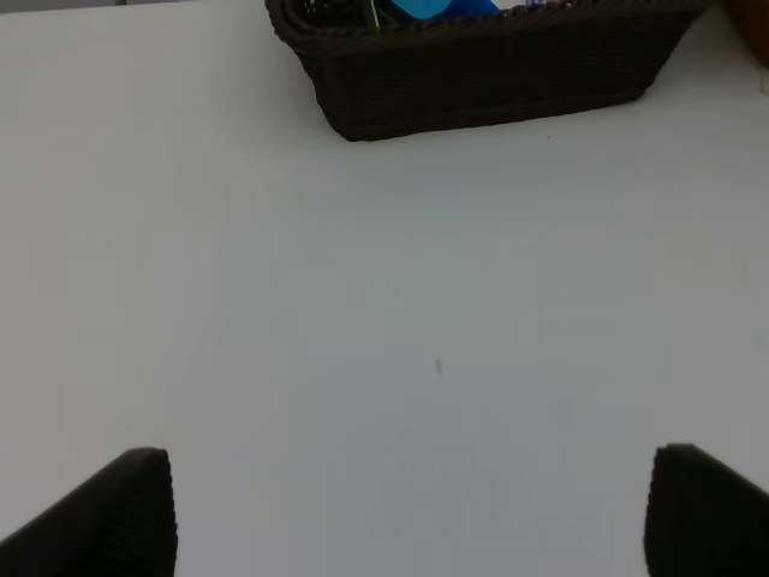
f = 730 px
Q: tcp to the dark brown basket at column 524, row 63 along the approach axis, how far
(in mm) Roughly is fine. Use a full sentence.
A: Depth-wise, along the approach, the dark brown basket at column 524, row 63 lies in front of the fingers by 406 millimeters.
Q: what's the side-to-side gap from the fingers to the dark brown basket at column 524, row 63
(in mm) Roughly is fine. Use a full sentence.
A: The TCP must translate sideways to align with the dark brown basket at column 524, row 63, by 88 millimeters right.
